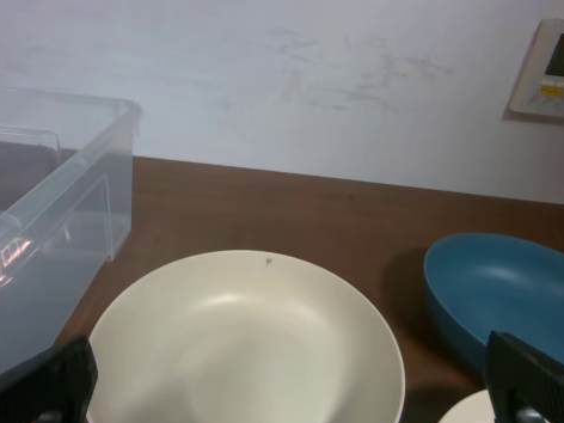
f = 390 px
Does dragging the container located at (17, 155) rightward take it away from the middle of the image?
No.
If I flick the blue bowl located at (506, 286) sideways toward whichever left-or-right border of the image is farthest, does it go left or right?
Left.
